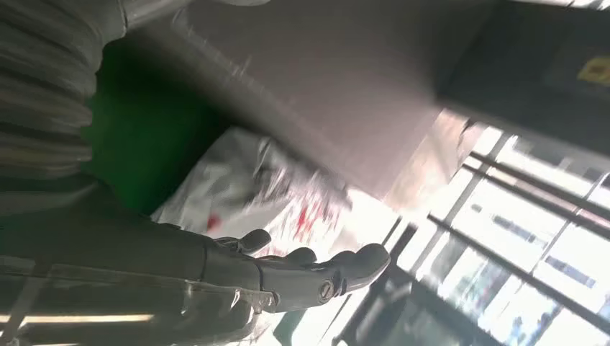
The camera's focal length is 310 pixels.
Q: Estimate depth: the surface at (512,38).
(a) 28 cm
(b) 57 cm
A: a
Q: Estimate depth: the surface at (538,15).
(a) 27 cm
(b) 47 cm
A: a
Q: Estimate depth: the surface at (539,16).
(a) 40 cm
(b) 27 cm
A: b
